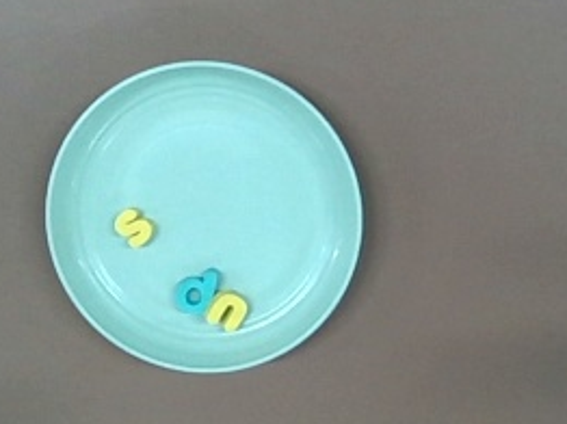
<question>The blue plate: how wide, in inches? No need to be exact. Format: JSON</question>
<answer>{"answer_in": 8}</answer>
